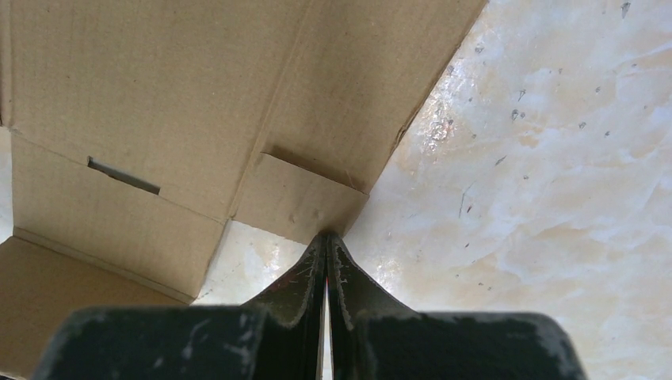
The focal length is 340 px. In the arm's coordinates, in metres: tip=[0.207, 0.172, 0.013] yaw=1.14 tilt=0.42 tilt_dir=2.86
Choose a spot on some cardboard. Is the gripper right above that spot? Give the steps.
Cardboard: at (199, 112)
Going straight down, the gripper lands at: (327, 236)
Gap right in the picture: about -0.047 m
Gap up in the picture: about 0.054 m
Picture right, in the arm's axes = (cos(yaw), sin(yaw)) = (cos(1.14), sin(1.14)) = (0.418, 0.909)
Picture up, in the arm's axes = (-sin(yaw), cos(yaw)) = (-0.909, 0.418)
Move = gap right * picture right + gap up * picture up = -0.047 * (0.418, 0.909) + 0.054 * (-0.909, 0.418) = (-0.069, -0.020) m
New position = tip + move = (0.207, 0.172) + (-0.069, -0.020) = (0.138, 0.152) m
Distance to move = sqrt((-0.069)^2 + (-0.020)^2) = 0.072 m
Lined up (within 0.02 m)? 0.072 >= 0.02, so no
